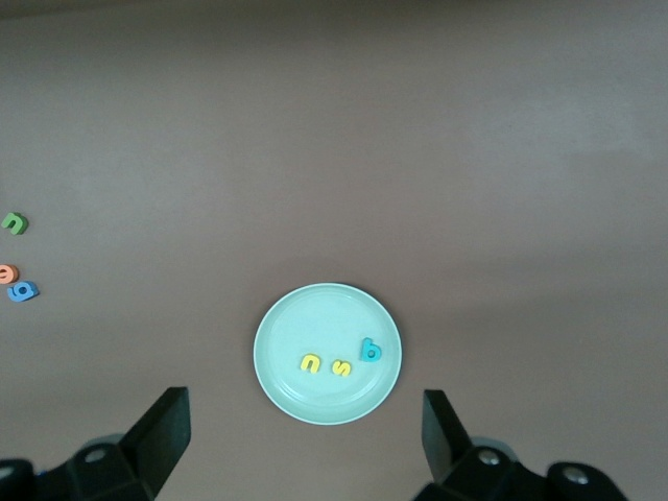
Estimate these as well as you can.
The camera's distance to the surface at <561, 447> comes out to 22.6 inches.
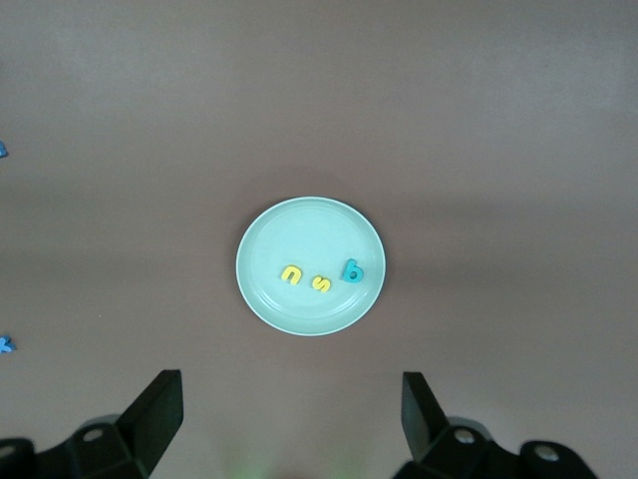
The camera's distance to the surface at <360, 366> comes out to 23.0 inches.
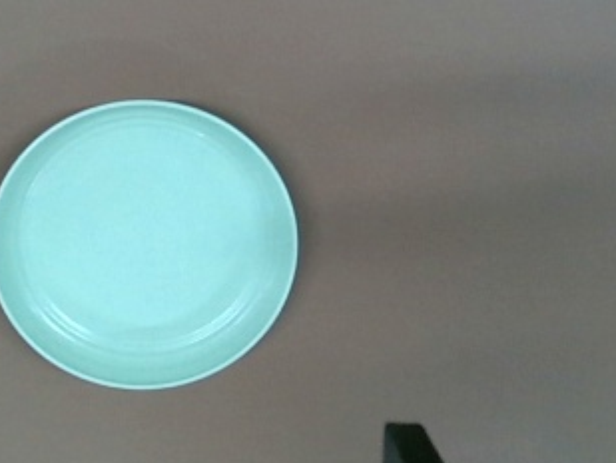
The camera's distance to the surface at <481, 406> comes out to 23.5 inches.
